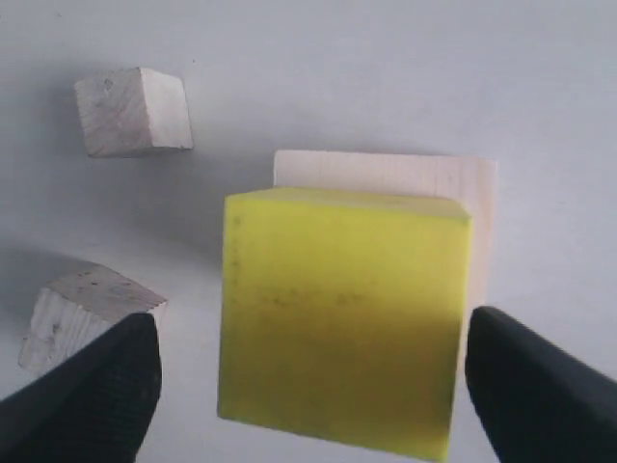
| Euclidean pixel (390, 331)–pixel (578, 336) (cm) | 16.8 |
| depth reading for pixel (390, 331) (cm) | 11.3 |
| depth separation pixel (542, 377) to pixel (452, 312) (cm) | 2.3 |
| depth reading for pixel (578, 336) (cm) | 23.4 |
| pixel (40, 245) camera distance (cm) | 31.1 |
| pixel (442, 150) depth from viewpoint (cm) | 23.8 |
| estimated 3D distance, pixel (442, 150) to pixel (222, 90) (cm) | 12.3 |
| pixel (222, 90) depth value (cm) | 26.4 |
